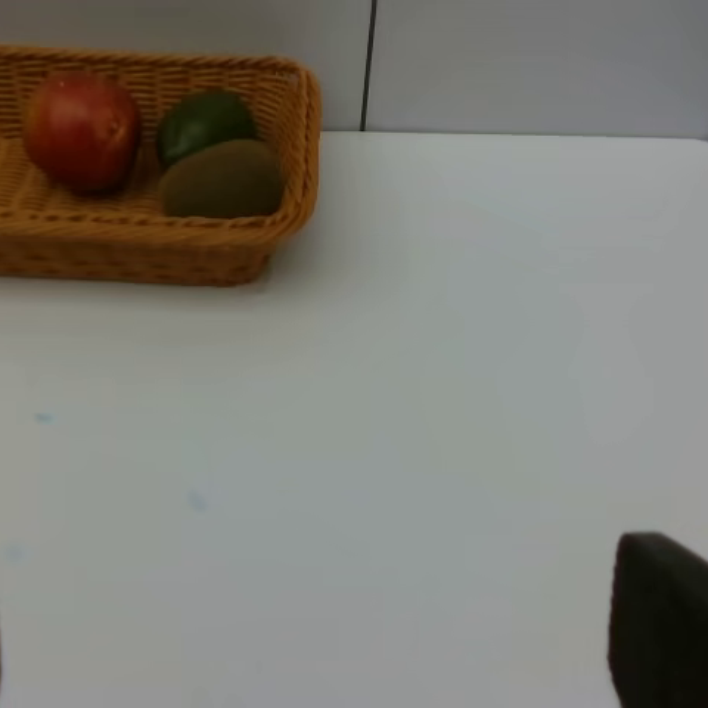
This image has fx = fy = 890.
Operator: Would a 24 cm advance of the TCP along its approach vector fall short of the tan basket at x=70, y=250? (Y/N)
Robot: Y
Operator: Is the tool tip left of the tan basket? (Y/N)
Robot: N
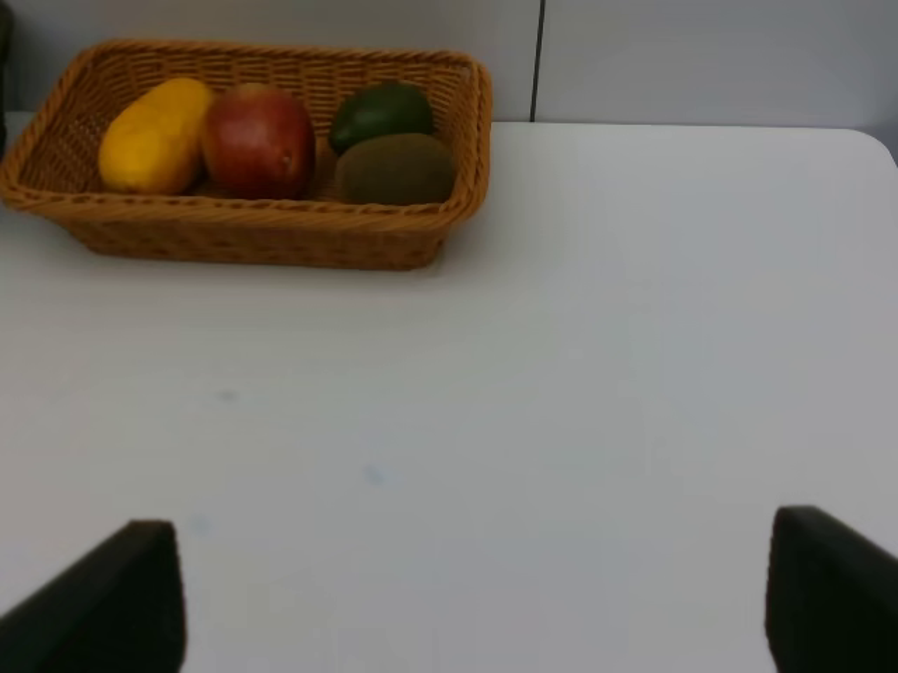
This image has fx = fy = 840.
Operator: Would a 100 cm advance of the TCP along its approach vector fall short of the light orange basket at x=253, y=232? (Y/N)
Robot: N
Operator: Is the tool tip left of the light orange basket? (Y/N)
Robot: N
